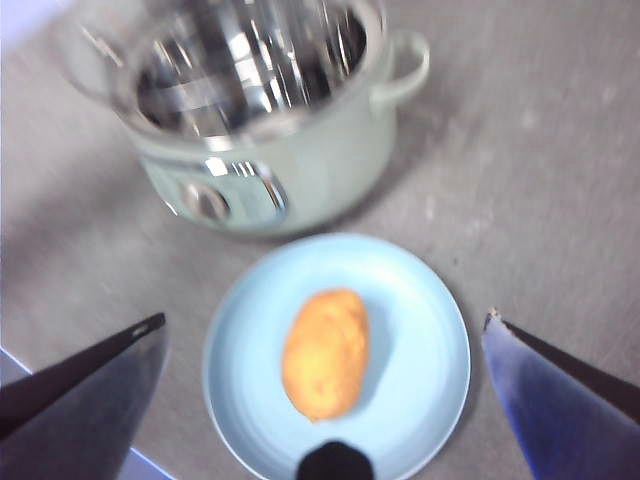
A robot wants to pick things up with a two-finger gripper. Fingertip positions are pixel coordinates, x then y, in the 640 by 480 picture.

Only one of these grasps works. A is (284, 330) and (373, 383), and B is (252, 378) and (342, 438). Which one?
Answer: A

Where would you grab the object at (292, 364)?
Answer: [[270, 359], [386, 352]]

